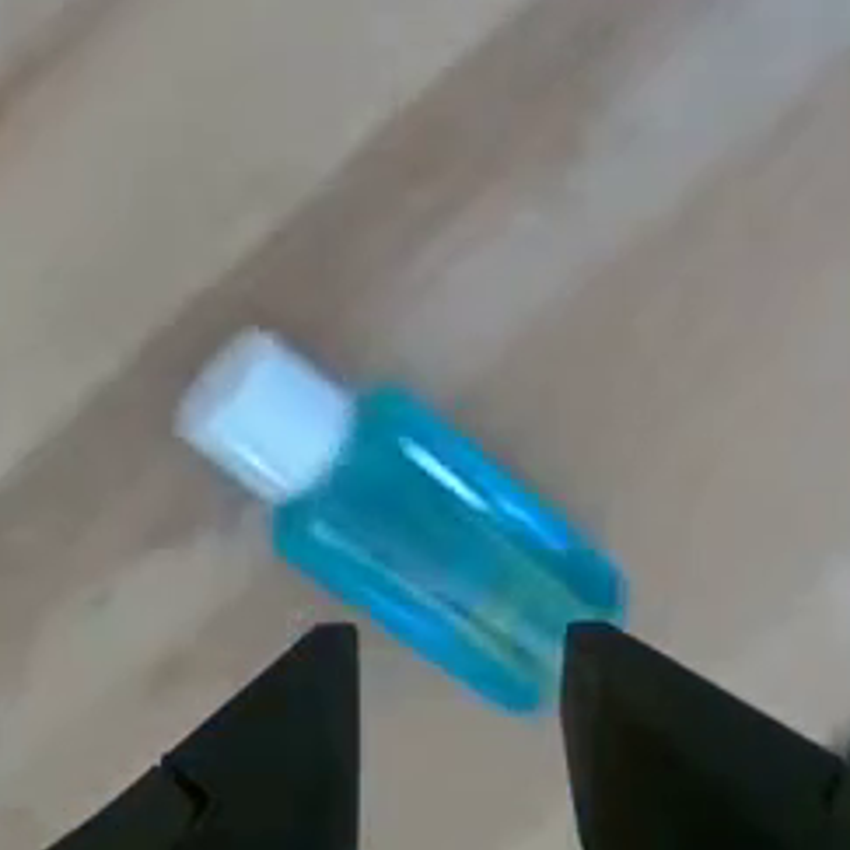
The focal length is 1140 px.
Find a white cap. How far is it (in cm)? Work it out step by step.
Pixel: (260, 418)
Endpoints: (204, 368), (329, 464)
Apparent size = sqrt((329 - 204)^2 + (464 - 368)^2) = 158 px
True size ≈ 2.8 cm
Depth = focal length * true size / apparent size = 1140 * 2.8 / 158 = 20.2 cm
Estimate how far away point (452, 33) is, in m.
0.182
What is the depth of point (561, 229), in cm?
19.9
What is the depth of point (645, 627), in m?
0.237
